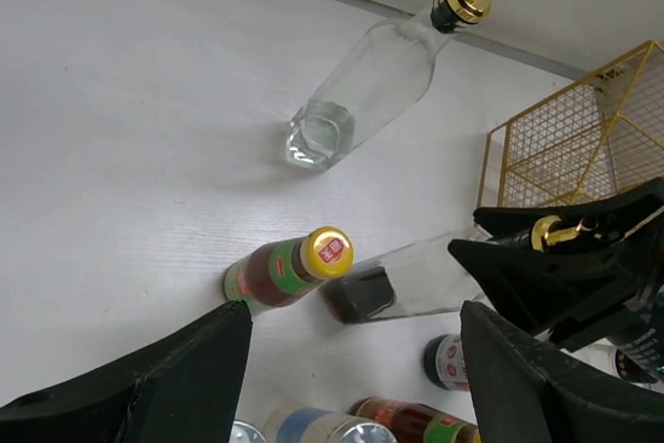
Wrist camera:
1. Should the end effector go left or right so it's aligned with the sauce bottle at pixel column 433, row 438?
Right
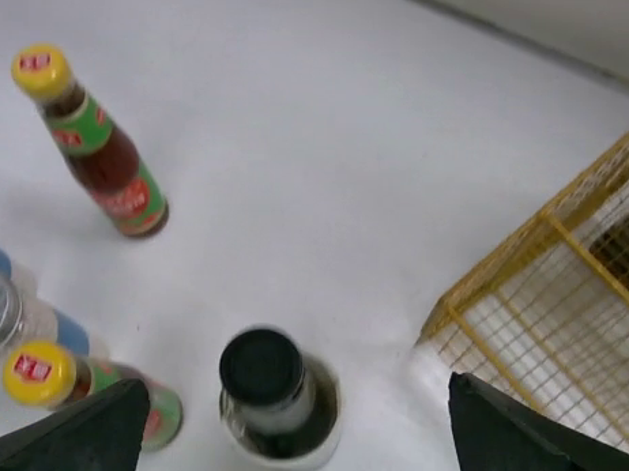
2. Should the end effector go left or right so it's aligned with the black cap?
Left
